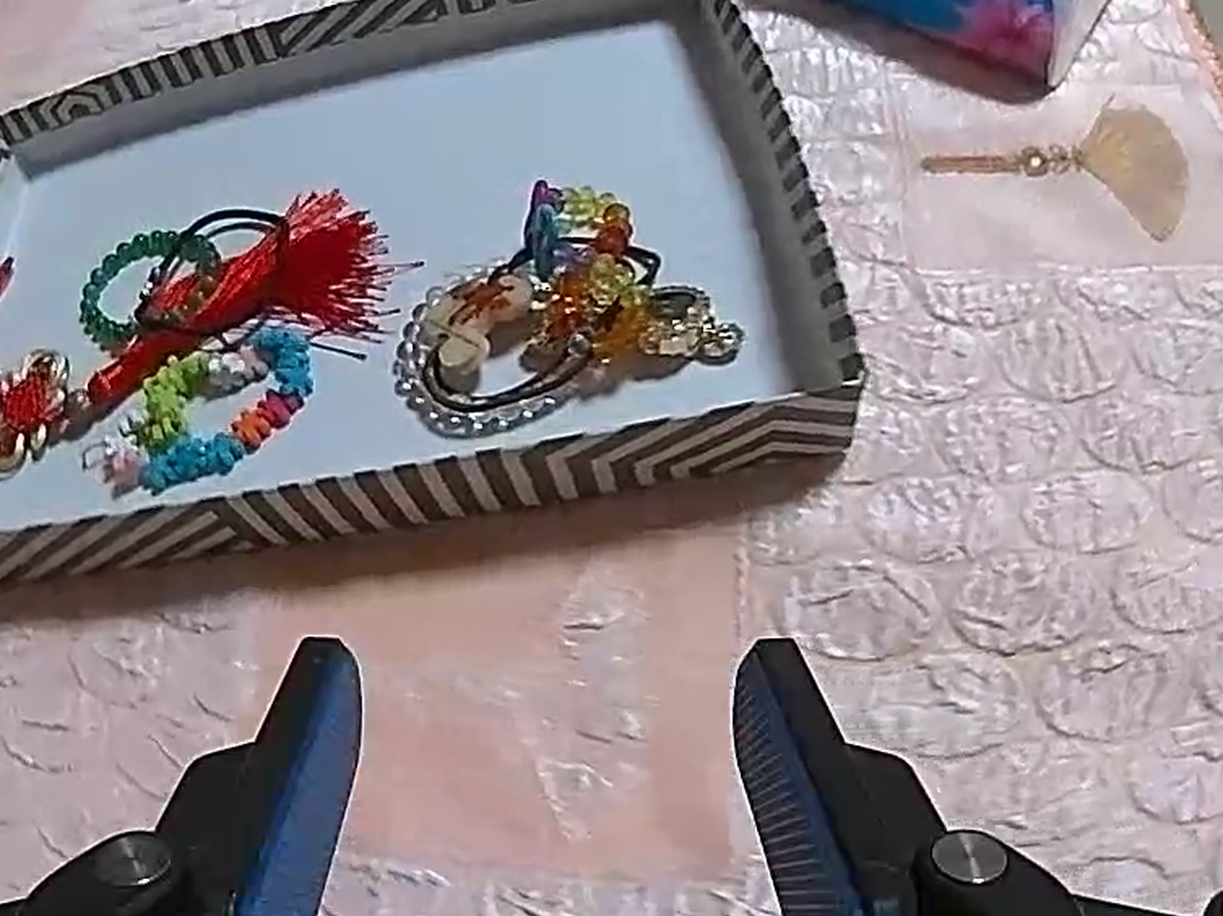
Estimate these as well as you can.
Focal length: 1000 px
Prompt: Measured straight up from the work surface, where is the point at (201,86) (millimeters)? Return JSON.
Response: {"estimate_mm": 17}

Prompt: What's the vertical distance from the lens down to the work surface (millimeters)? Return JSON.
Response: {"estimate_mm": 252}

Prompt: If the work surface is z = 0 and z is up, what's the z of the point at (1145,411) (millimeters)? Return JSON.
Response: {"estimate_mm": 0}

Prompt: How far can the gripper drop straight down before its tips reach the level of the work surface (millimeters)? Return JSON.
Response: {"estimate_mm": 126}

